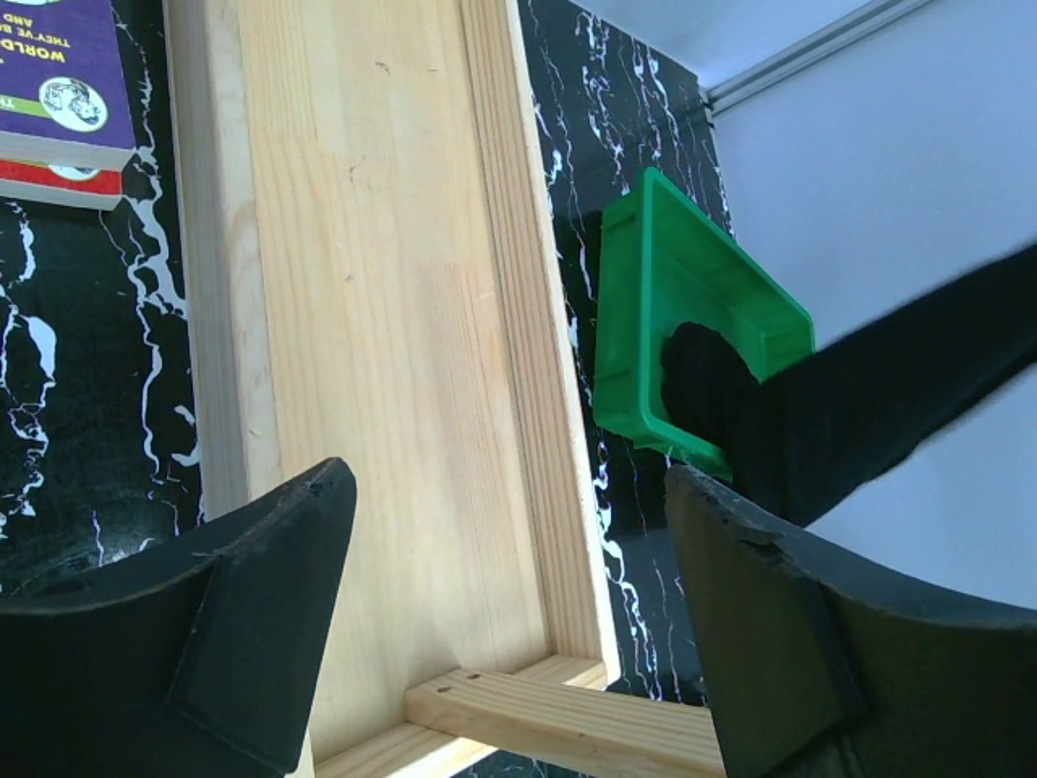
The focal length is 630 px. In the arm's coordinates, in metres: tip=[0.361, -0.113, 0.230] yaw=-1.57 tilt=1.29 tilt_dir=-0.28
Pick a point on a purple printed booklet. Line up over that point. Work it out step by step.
Purple printed booklet: pixel (62, 88)
Going straight down, the gripper lands at: (193, 532)
Offset right in the picture ≈ -0.092 m
Offset up in the picture ≈ 0.171 m
Picture right, in the arm's axes = (cos(yaw), sin(yaw)) = (cos(-1.57), sin(-1.57)) = (0.001, -1.000)
Picture up, in the arm's axes = (-sin(yaw), cos(yaw)) = (1.000, 0.001)
Move = offset right · picture right + offset up · picture up = -0.092 · (0.001, -1.000) + 0.171 · (1.000, 0.001) = (0.171, 0.092) m
New position = tip + move = (0.361, -0.113) + (0.171, 0.092) = (0.532, -0.021) m
Length of the move = √(0.171² + 0.092²) = 0.194 m
Lined up already (within 0.02 m)? 0.194 ≥ 0.02, so no
